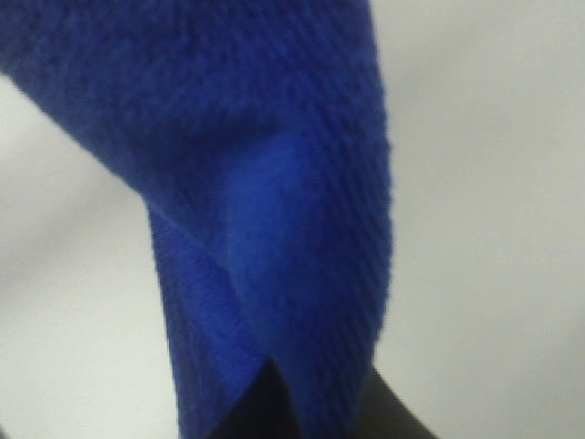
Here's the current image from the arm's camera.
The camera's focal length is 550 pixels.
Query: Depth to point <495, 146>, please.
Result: 42.4 centimeters
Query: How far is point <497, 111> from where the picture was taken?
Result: 43.0 centimeters
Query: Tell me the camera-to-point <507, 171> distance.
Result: 41.8 centimeters
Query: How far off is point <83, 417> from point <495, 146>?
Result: 36.7 centimeters
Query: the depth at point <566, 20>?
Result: 44.1 centimeters
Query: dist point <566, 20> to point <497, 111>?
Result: 9.6 centimeters
